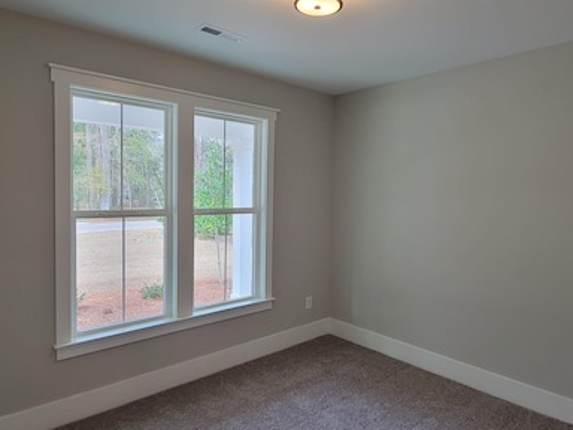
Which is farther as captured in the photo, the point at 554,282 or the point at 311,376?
the point at 311,376

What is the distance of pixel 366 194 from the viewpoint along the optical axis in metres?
3.85

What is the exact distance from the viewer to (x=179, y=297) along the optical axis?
3.12 m

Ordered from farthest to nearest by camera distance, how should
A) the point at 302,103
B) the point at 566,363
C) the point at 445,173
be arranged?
the point at 302,103, the point at 445,173, the point at 566,363

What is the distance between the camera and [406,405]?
2819 millimetres

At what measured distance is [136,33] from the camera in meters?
2.63

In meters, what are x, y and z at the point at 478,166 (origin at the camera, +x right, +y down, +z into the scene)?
(1.42, -0.36, 3.02)

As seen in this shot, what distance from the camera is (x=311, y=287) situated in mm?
4076

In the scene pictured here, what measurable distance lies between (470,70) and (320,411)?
2657 millimetres

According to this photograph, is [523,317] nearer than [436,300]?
Yes

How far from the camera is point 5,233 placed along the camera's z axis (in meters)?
2.39

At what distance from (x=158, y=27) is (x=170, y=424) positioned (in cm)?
243

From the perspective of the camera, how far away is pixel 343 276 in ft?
13.4

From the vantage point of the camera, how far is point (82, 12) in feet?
7.74

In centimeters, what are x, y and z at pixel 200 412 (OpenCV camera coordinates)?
(-56, 129, 272)

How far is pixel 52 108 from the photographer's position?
2.50m

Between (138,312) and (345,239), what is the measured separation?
2014mm

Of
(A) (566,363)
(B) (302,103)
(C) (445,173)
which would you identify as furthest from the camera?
(B) (302,103)

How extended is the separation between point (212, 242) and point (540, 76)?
8.78ft

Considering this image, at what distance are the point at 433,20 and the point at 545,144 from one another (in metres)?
1.14

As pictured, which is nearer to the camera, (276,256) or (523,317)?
(523,317)

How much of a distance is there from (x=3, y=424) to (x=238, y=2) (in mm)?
2679

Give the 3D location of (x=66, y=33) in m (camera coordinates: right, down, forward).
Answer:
(-1.33, -1.09, 2.54)
